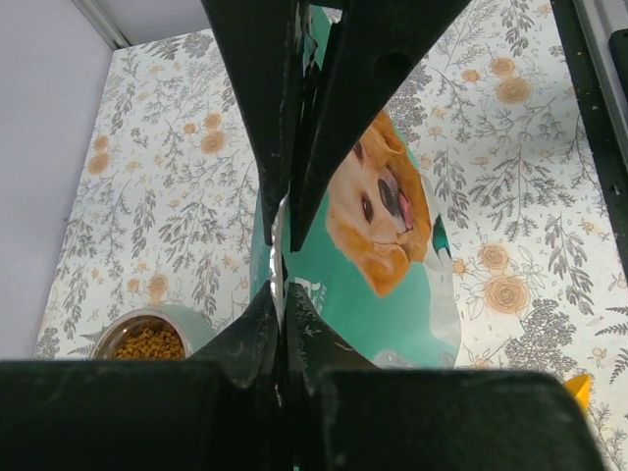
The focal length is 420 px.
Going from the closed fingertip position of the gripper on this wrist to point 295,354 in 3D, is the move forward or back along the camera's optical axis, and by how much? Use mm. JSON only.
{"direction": "back", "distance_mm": 65}

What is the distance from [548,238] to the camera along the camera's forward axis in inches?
17.90

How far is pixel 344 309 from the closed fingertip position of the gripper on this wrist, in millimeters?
56

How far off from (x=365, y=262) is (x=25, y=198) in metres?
0.558

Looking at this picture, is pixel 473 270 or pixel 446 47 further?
pixel 446 47

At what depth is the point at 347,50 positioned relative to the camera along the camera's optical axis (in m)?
0.082

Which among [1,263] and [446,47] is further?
[446,47]

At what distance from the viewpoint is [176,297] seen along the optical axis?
530 mm

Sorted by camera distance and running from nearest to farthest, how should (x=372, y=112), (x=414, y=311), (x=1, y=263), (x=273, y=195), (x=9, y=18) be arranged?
1. (x=372, y=112)
2. (x=273, y=195)
3. (x=414, y=311)
4. (x=1, y=263)
5. (x=9, y=18)

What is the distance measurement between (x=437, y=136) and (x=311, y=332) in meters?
0.484

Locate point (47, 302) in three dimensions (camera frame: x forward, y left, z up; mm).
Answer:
(576, 381, -96)

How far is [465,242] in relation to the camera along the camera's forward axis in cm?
47.3

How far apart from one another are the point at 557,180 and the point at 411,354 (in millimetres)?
343

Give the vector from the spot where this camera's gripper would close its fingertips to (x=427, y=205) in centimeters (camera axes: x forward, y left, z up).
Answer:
(12.4, -8.3, 3.9)

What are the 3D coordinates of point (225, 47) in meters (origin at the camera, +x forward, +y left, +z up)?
(0.085, 0.018, 0.038)

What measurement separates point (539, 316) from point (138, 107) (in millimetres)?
648

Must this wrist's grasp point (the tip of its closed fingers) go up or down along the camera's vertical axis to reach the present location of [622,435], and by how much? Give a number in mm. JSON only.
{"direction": "down", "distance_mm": 153}

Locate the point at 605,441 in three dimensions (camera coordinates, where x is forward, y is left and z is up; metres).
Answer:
(0.376, -0.253, -0.179)

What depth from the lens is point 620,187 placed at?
1.519 ft

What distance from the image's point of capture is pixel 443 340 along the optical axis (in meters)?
0.273

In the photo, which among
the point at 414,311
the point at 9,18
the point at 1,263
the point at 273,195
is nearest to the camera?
the point at 273,195

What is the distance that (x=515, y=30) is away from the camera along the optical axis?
0.568 meters

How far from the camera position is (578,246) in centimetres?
44.5

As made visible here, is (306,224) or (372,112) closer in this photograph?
(372,112)

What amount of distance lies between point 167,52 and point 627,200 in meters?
0.704

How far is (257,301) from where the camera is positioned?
0.122m

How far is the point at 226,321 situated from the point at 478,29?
509 millimetres
